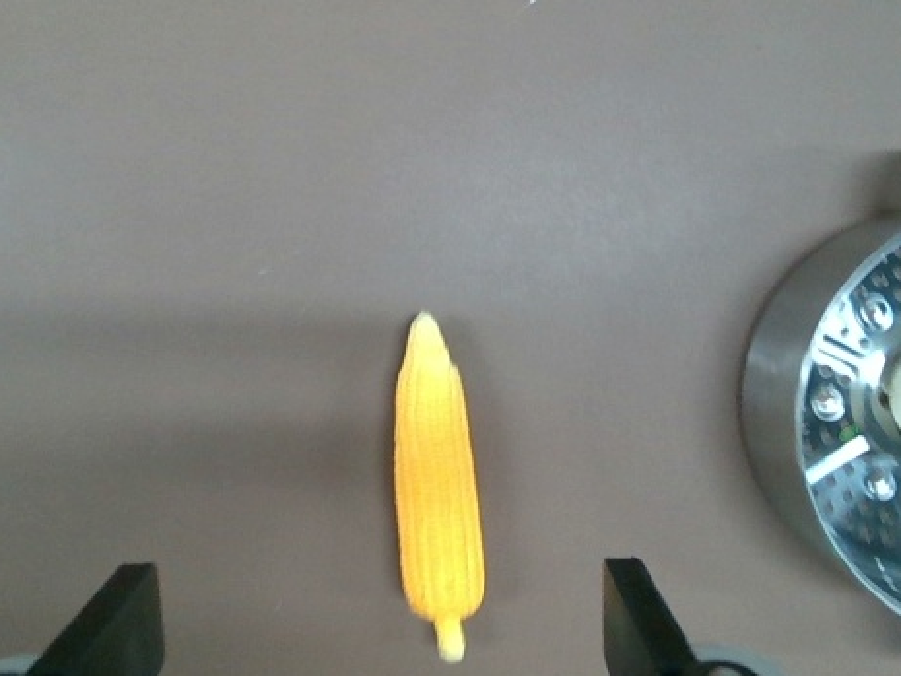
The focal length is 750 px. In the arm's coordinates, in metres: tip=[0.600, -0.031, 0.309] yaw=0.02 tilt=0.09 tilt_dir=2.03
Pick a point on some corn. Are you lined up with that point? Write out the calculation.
Corn: at (435, 484)
Spot straight below the gripper: (428, 382)
Error right in the image ≈ 0.004 m
Error up in the image ≈ -0.058 m
Image right, in the arm's axes = (cos(yaw), sin(yaw)) = (cos(0.02), sin(0.02)) = (1.000, 0.020)
Image up, in the arm's axes = (-sin(yaw), cos(yaw)) = (-0.020, 1.000)
Move = error right × image right + error up × image up = 0.004 × (1.000, 0.020) + (-0.058) × (-0.020, 1.000) = (0.005, -0.058) m
New position = tip + move = (0.600, -0.031) + (0.005, -0.058) = (0.605, -0.089) m
Distance to move = √(0.005² + (-0.058)²) = 0.058 m
Lined up (within 0.02 m)? 0.058 ≥ 0.02, so no
